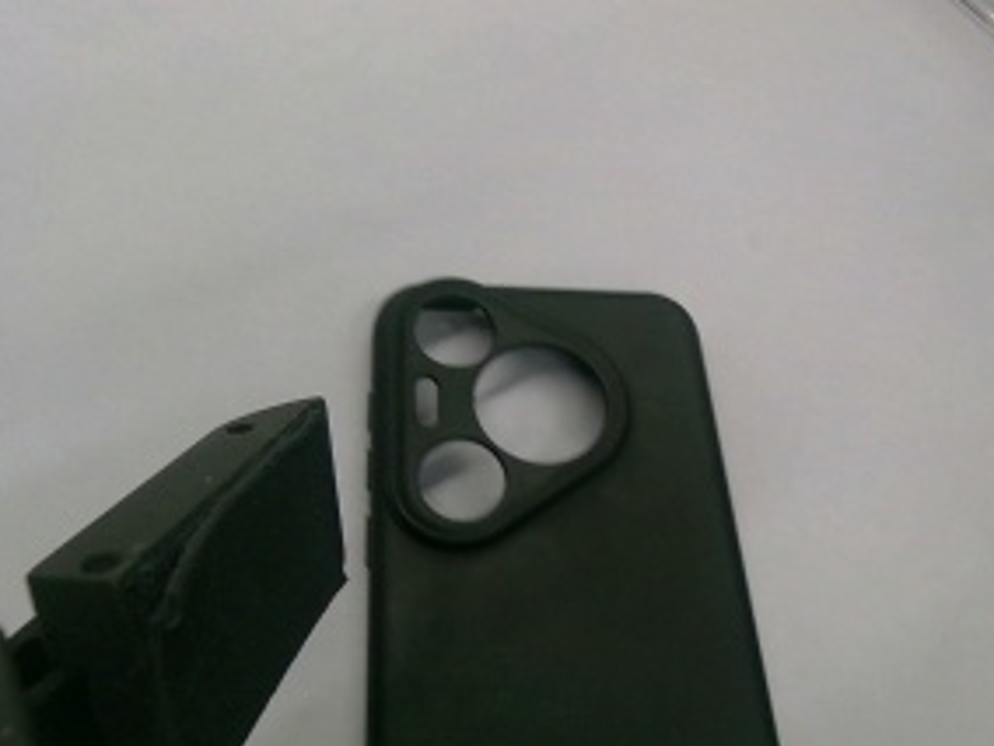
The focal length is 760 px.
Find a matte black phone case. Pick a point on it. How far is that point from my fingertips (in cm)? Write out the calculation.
Where the fingertips would meet: at (670, 471), depth ≈ 11.4 cm
Matte black phone case: at (572, 723), depth ≈ 13.9 cm
Forward = object depth - fingertip depth = 13.9 - 11.4 = 2.5 cm
Right of the fingertips ≈ -1.6 cm
Down from the fingertips ≈ 4.8 cm
Straight-line distance = √(forward² + right² + down²) = √(2.5² + (-1.6)² + 4.8²) = 5.6 cm
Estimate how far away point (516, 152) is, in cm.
21.6
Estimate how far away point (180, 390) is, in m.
0.16
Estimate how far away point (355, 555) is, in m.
0.16
